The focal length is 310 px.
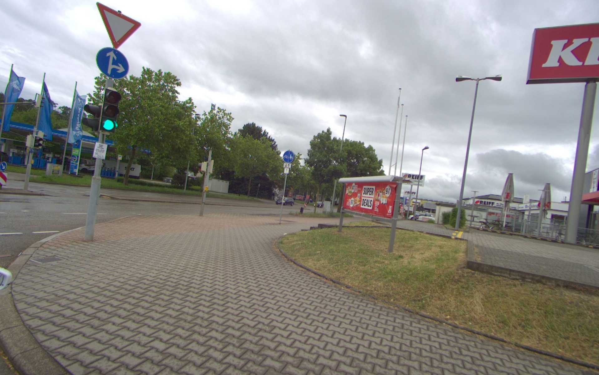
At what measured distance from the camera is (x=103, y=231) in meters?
7.77

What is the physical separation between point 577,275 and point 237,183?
7115 cm

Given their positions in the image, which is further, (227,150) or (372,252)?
(227,150)

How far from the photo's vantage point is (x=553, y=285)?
4.52 m

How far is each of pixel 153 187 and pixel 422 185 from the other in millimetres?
34573

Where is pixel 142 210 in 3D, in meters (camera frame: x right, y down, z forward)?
(-7.55, 0.68, 14.70)

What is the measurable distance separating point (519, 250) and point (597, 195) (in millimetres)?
16844

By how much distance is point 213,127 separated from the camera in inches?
1652

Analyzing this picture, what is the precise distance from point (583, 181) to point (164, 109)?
34.2 meters

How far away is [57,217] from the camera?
9.73 metres

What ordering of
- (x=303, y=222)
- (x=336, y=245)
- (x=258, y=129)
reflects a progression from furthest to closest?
(x=258, y=129), (x=303, y=222), (x=336, y=245)

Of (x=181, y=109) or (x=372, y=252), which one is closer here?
(x=372, y=252)

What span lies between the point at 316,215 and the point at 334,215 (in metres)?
4.37

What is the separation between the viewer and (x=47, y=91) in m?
32.8

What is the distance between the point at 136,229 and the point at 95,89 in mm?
31989

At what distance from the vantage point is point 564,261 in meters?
8.10

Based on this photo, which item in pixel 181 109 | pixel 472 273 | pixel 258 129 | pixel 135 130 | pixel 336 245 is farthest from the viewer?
pixel 258 129

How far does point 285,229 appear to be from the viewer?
13.1 metres

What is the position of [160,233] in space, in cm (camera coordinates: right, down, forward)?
(-376, 97, 826)

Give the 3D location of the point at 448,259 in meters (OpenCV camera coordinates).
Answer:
(2.91, 1.20, 6.06)

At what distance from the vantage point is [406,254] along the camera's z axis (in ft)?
22.2

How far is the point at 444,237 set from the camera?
9.79 m
